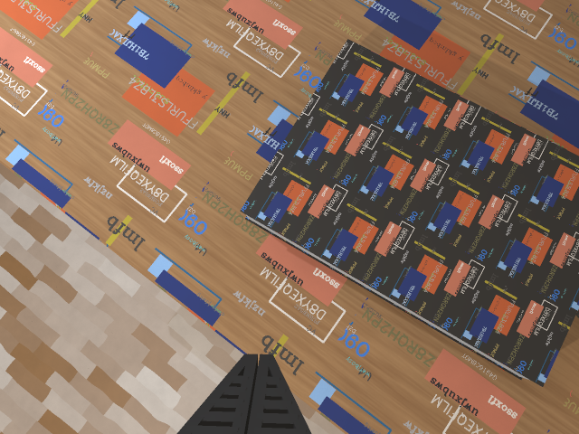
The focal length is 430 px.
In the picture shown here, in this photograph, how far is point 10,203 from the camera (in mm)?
1120

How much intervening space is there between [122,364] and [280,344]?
0.848m

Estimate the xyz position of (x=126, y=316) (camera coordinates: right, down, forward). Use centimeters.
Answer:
(-39.7, 24.1, 105.5)

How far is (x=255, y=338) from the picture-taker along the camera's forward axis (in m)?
0.325

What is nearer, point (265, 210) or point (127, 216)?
point (265, 210)

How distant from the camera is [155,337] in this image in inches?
41.05

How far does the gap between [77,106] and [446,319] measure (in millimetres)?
338

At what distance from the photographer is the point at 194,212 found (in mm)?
346

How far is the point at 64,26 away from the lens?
38.4cm

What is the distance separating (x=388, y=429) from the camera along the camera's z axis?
310mm

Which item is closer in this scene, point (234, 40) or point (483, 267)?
point (483, 267)

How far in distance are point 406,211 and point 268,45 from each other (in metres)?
0.187

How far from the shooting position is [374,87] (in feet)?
1.090

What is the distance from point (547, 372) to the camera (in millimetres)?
287

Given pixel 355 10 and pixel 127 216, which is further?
pixel 355 10

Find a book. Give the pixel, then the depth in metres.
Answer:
(431, 209), 0.312 metres

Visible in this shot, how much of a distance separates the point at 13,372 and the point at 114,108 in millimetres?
960

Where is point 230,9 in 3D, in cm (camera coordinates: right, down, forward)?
(-5.2, -18.3, 38.3)
